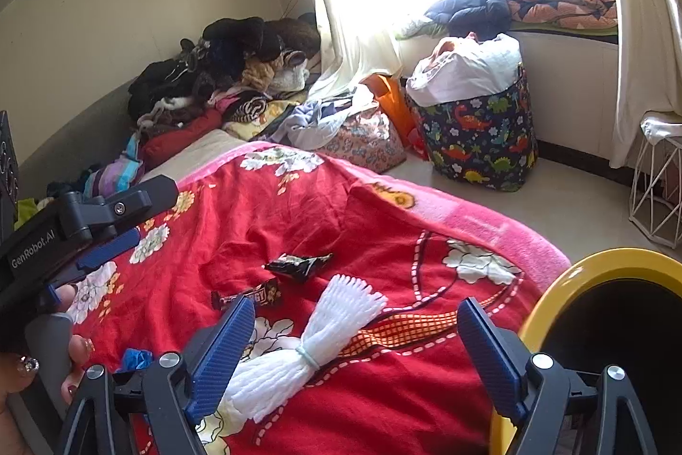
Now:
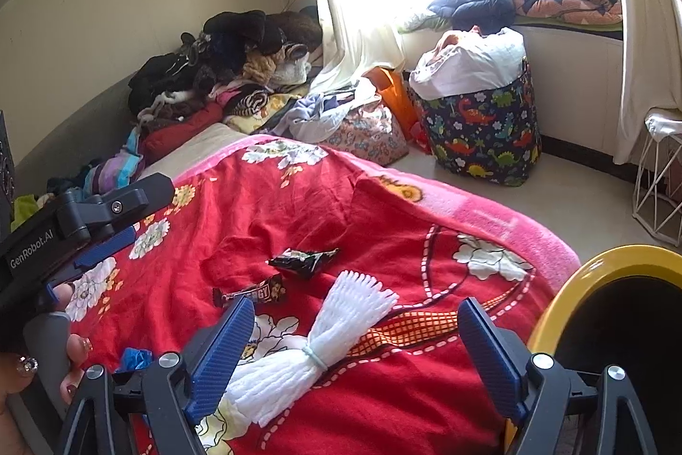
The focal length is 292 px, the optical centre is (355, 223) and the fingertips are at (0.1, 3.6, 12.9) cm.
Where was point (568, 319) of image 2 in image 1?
[552, 322]
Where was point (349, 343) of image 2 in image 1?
[341, 343]
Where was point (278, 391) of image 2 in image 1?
[272, 388]
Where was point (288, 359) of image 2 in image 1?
[281, 358]
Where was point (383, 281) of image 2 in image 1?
[374, 285]
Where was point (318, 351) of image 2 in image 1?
[311, 351]
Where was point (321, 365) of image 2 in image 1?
[313, 364]
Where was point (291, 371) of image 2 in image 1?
[285, 369]
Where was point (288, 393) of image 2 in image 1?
[281, 390]
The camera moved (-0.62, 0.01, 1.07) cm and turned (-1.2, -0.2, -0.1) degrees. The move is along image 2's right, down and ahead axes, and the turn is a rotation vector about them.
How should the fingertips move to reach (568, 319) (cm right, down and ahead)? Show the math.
In image 1: (552, 322)
Lens distortion: too large to triangulate
Depth ≈ 14.9 cm
Right of the camera ≈ 14.3 cm
Down from the camera ≈ 6.4 cm
Offset = (right, down, depth) − fingertips = (14.3, 6.4, 14.9) − (0.1, 3.6, 12.9) = (14.2, 2.8, 2.0) cm
Would closing now pinch that exact spot? no
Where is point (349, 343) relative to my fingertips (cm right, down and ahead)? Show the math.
In image 1: (341, 343)
Lens distortion: small
Corrected for the turn = (341, 343) rotated by (1.2, 0.2, 0.1) degrees = (342, 336)
Disparity in x = 342 − 349 = -7 px, too small to triangulate
Depth ≈ 19.5 cm
Right of the camera ≈ -0.4 cm
Down from the camera ≈ 8.5 cm
Offset = (right, down, depth) − fingertips = (-0.4, 8.5, 19.5) − (0.1, 3.6, 12.9) = (-0.5, 4.9, 6.6) cm
Would closing now pinch that exact spot? no
